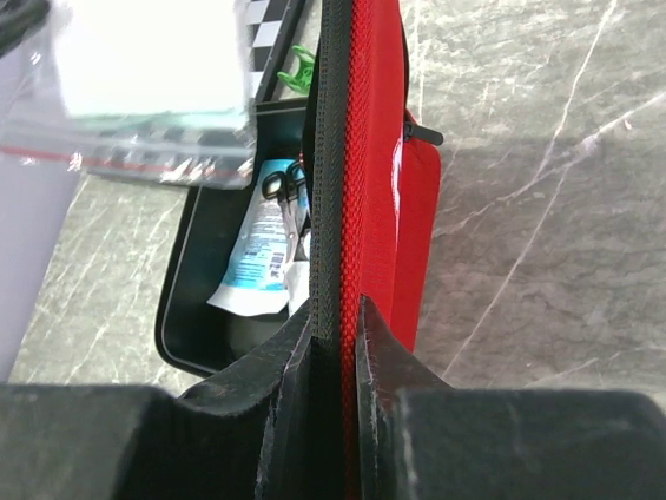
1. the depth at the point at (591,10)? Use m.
Approximately 0.387 m
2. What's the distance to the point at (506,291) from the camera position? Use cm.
Approximately 36.2 cm
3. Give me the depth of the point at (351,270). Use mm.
Approximately 116 mm
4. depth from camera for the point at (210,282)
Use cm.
Approximately 48.0 cm
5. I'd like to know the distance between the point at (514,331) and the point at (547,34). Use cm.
Approximately 26.7 cm
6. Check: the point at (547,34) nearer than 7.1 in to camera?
No
